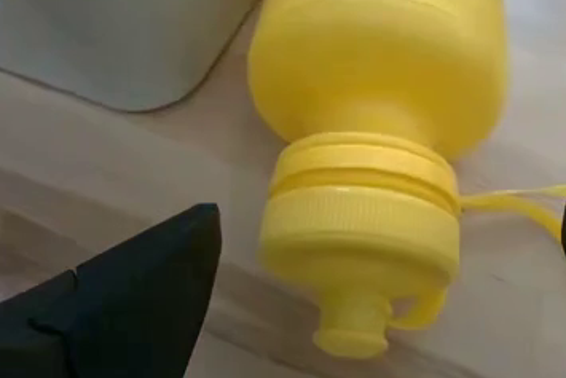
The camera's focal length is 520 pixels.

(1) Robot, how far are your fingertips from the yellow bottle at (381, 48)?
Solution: 4 cm.
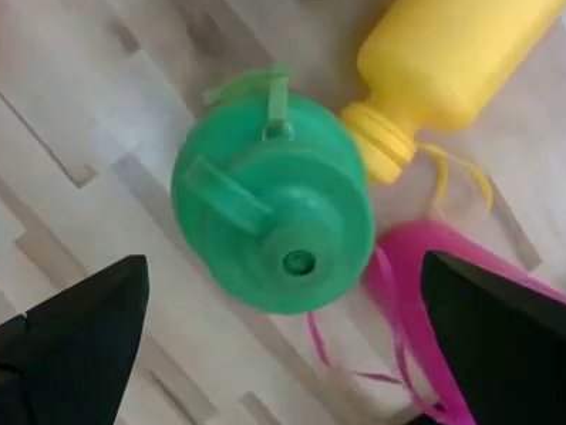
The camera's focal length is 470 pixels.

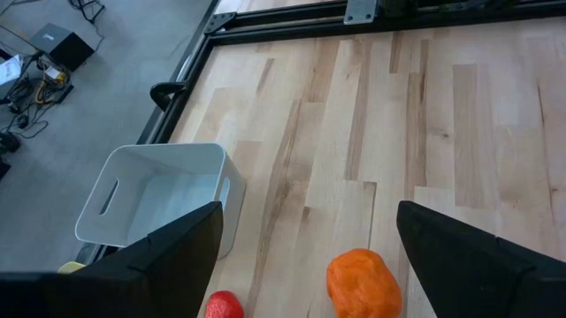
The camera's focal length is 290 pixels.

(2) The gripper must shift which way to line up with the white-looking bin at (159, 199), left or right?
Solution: Left.
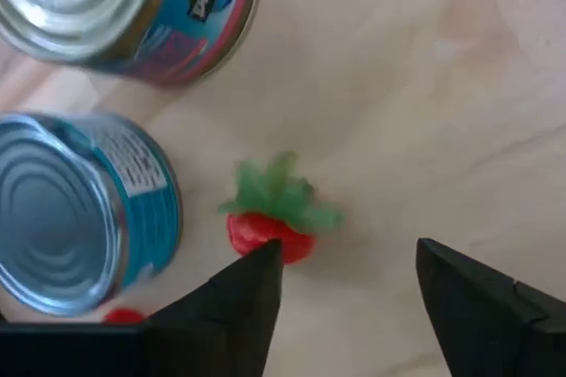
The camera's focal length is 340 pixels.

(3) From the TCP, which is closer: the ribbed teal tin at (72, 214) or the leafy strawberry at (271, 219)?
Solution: The leafy strawberry.
